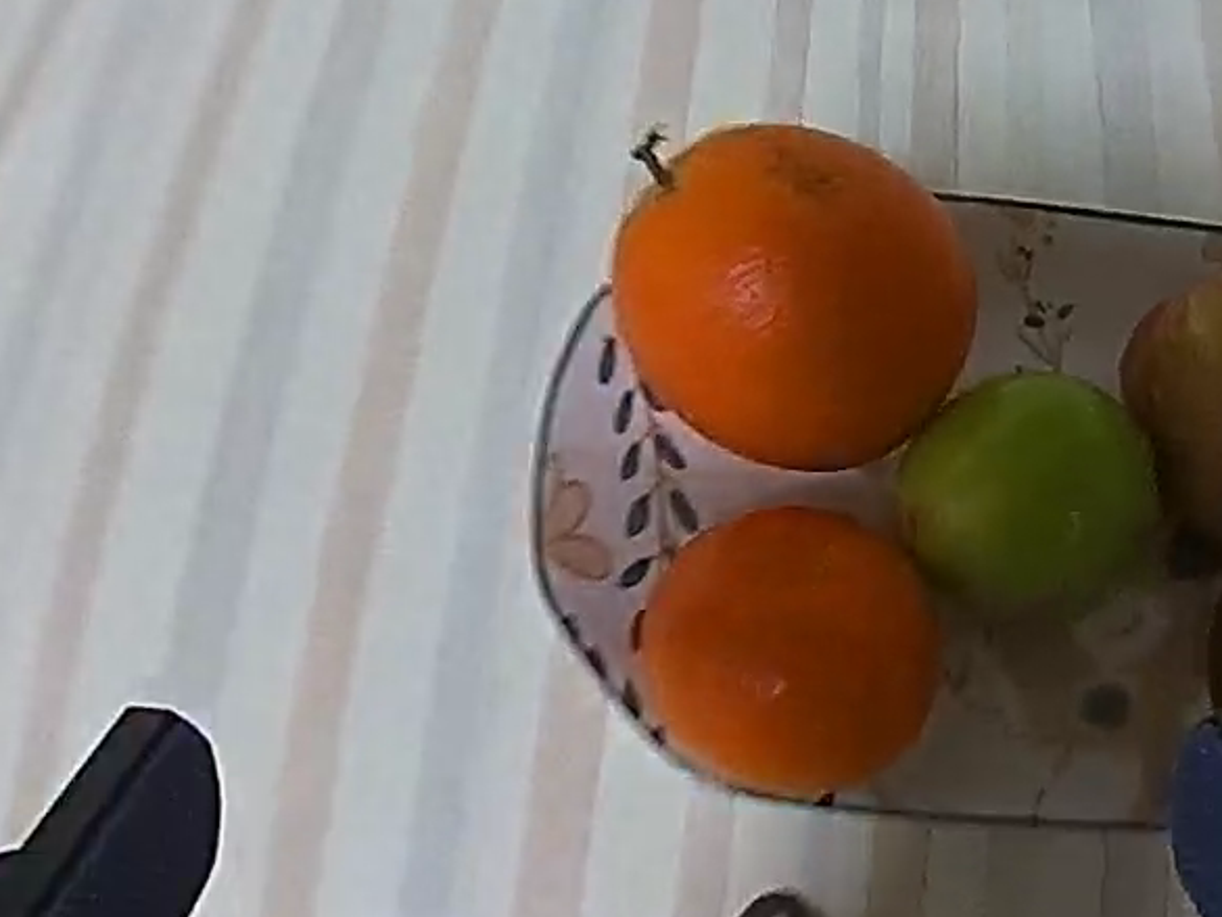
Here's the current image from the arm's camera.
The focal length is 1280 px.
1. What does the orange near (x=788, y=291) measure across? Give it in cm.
About 8.2 centimetres
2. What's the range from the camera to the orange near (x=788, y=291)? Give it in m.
About 0.266 metres
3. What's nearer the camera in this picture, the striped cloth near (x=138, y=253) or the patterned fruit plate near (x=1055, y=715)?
The patterned fruit plate
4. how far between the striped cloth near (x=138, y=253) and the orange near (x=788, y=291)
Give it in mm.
About 216 millimetres
